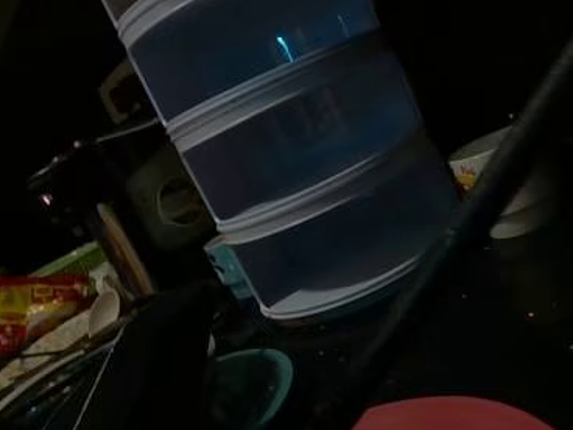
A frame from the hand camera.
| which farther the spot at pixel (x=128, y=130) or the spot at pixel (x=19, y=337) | The spot at pixel (x=19, y=337) |
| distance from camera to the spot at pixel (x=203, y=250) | 33.1 inches |
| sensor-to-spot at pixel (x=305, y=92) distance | 22.5 inches |
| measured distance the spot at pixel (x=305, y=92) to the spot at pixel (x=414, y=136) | 4.9 inches |
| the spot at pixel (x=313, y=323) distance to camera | 22.4 inches |
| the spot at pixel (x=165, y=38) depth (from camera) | 23.3 inches |
